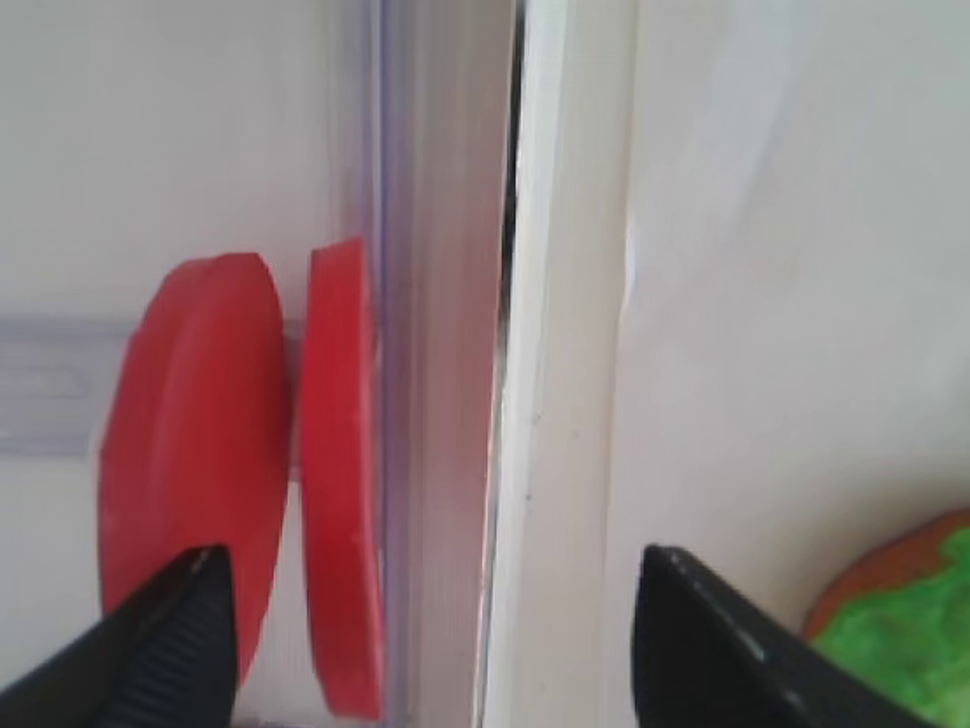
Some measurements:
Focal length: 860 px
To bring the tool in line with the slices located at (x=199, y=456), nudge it left.
